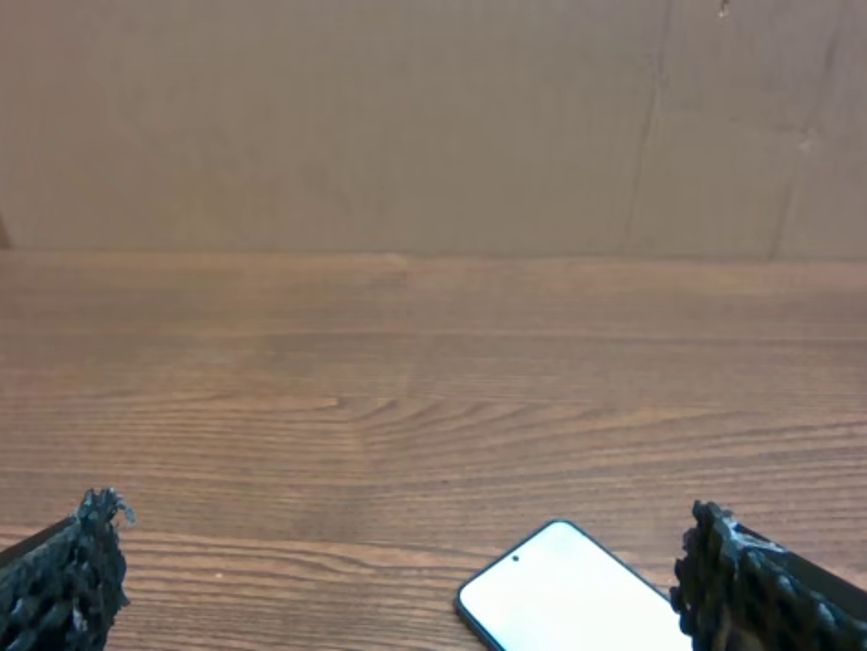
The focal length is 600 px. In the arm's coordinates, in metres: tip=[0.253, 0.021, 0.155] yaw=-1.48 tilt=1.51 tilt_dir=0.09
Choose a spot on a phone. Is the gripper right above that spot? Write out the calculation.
Phone: pixel (556, 604)
Where the gripper would land: below the picture
Error right in the picture ≈ 0.066 m
Error up in the picture ≈ 0.101 m
Picture right, in the arm's axes = (cos(yaw), sin(yaw)) = (cos(-1.48), sin(-1.48)) = (0.091, -0.996)
Picture up, in the arm's axes = (-sin(yaw), cos(yaw)) = (0.996, 0.091)
Move = error right × picture right + error up × picture up = 0.066 × (0.091, -0.996) + 0.101 × (0.996, 0.091) = (0.107, -0.057) m
New position = tip + move = (0.253, 0.021) + (0.107, -0.057) = (0.360, -0.036) m
Distance to move = √(0.107² + (-0.057)²) = 0.121 m
Lined up (within 0.02 m)? 0.121 ≥ 0.02, so no
